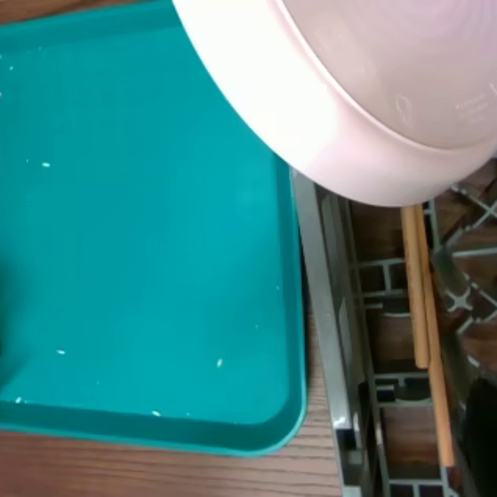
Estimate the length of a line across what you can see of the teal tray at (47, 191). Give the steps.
Physical size ≈ 30.2 cm
Edges: (18, 24), (87, 436)
Size in the image = √((87 − 18)² + (436 − 24)²) = 418 px
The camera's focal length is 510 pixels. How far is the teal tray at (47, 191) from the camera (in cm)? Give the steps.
Distance from the camera = focal length × physical size / size in the image = 510 × 30.2 / 418 = 36.8 cm
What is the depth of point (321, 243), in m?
0.22
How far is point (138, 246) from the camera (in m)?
0.36
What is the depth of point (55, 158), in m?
0.36
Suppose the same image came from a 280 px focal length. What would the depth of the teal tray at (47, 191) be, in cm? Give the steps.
Distance from the camera = focal length × physical size / size in the image = 280 × 30.2 / 418 = 20.2 cm
